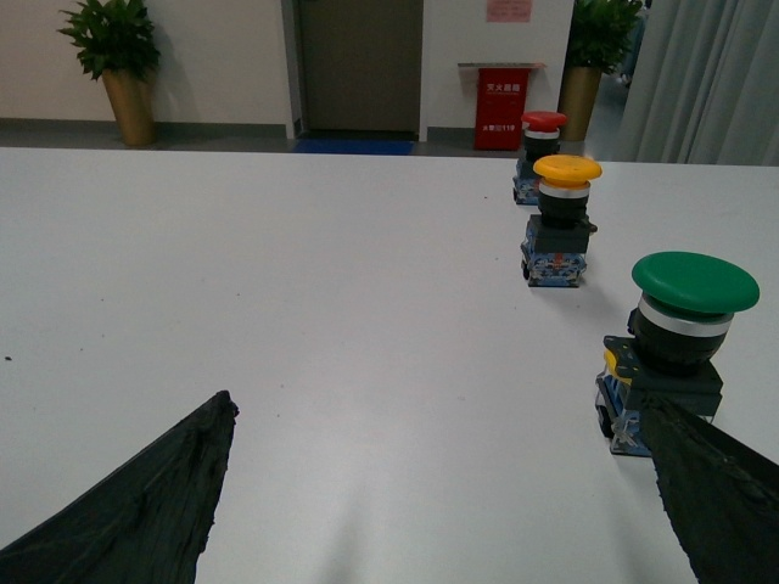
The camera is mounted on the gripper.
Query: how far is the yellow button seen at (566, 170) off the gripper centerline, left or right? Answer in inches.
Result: Right: 3.5 in
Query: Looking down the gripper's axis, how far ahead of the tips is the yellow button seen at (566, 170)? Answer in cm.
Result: 19.1 cm
